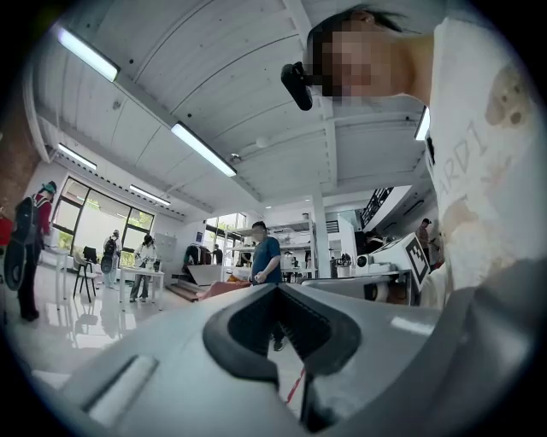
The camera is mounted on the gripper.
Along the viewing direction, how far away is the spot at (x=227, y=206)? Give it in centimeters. I'd estimate 401.3 centimeters.
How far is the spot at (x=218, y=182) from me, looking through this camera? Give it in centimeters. Maybe 285.7 centimeters.
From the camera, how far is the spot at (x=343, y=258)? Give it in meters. Approximately 3.973 meters.
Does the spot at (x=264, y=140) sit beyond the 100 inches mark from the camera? no
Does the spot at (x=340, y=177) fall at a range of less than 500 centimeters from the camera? yes
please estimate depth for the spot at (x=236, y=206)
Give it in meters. Roughly 3.862 meters.
